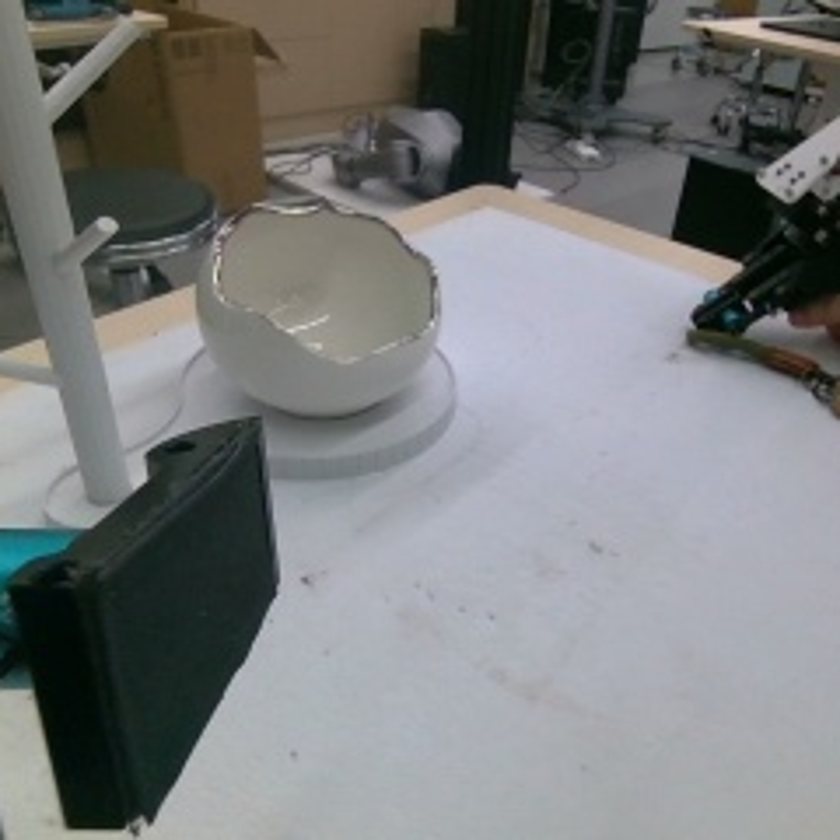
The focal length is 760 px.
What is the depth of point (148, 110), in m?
2.169
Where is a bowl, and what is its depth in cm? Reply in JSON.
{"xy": [316, 288], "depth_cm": 47.3}
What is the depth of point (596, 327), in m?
0.626
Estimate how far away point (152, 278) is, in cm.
126.5
